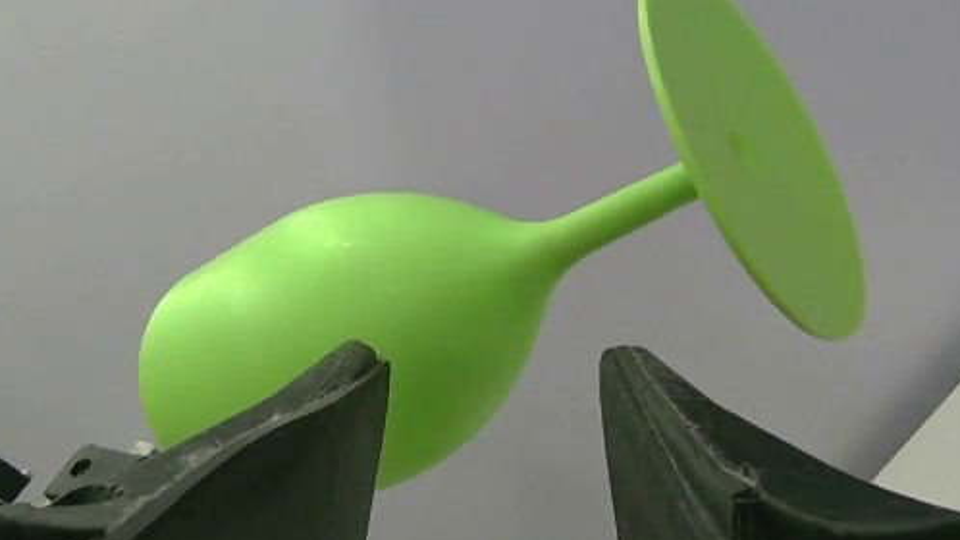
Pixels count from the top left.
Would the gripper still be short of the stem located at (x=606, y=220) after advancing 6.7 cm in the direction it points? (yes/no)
No
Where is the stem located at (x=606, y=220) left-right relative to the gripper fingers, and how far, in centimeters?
2.4 cm right
